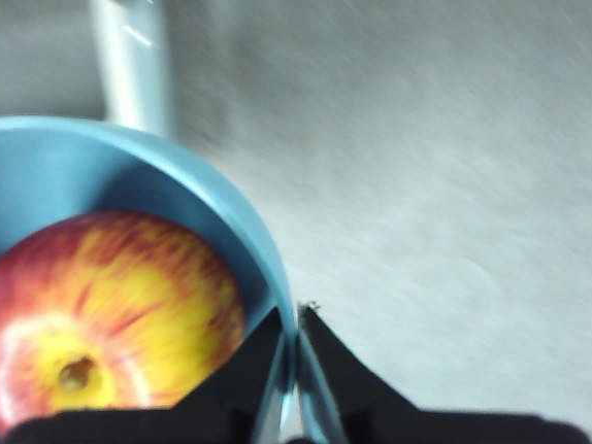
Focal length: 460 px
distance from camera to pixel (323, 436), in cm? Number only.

8.7

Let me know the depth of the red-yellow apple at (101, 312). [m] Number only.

0.116

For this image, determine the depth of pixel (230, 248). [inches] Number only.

5.8

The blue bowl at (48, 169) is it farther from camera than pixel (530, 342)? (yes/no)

no

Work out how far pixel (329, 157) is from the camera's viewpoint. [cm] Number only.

26.7

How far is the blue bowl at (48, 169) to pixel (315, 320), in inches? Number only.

3.7

